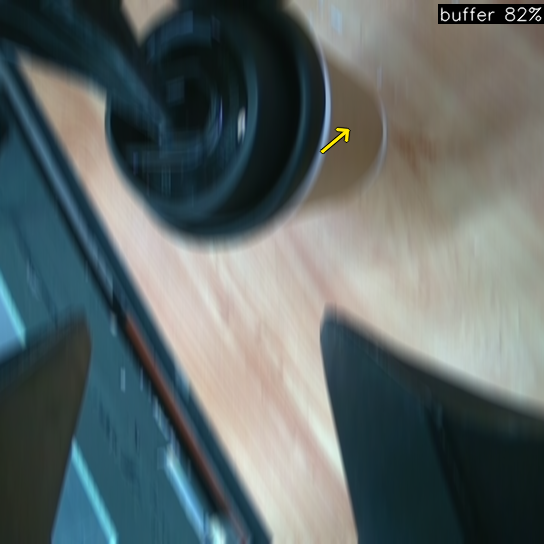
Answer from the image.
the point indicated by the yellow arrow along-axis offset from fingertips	70 millimetres
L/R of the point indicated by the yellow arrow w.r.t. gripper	right
